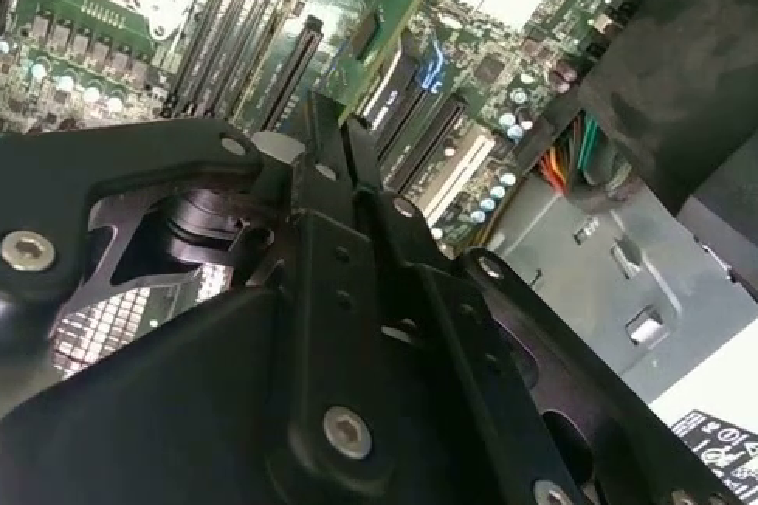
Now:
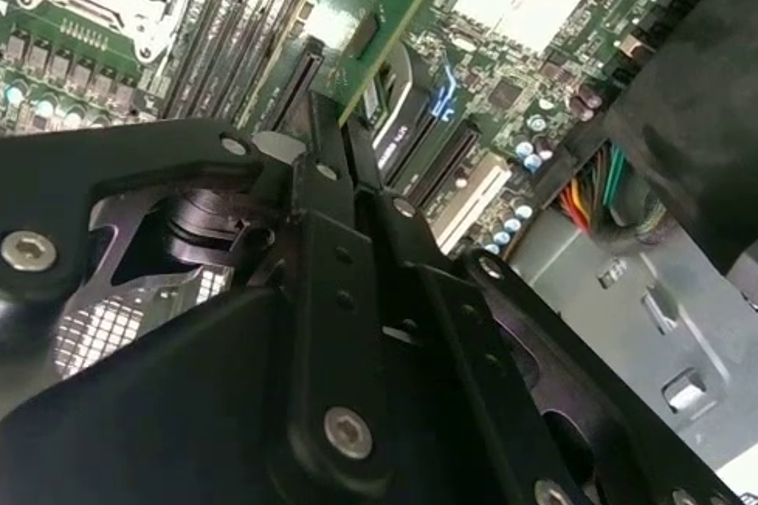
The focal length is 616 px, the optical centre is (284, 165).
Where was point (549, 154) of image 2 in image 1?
[530, 124]
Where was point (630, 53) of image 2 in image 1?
[602, 30]
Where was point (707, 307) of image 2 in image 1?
[666, 251]
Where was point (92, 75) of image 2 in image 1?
[109, 51]
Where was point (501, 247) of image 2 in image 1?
[487, 213]
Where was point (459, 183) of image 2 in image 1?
[448, 152]
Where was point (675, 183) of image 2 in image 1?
[636, 141]
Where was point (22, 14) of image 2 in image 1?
out of view
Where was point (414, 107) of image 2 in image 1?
[404, 73]
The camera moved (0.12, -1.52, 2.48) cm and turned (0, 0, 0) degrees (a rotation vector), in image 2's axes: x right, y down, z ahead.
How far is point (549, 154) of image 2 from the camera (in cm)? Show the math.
In image 1: (530, 124)
Lens distortion: small
Without the rotation = (530, 124) rotated by (0, 0, 0) degrees = (530, 124)
Parallax in y = 124 - 154 = -30 px
Pixels from centre = 124 - 165 = -41 px
Depth = (focal length * move down - pixels from centre * move ahead) / parallax = (616 * (-1.52) - (-41) * 2.48) / (-30) = (-936.32 - (-101.68)) / (-30) = -834.64 / (-30) = 27.8 cm
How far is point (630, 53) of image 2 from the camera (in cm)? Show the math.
In image 1: (602, 30)
Lens distortion: small
Without the rotation = (602, 30) rotated by (0, 0, 0) degrees = (602, 30)
Parallax in x = 602 - 630 = -28 px
Pixels from centre = 602 - 284 = 318 px
Depth = (focal length * move right - pixels from centre * move ahead) / parallax = (616 * 0.12 - 318 * 2.48) / (-28) = (73.92 - 788.64) / (-28) = -714.72 / (-28) = 25.5 cm
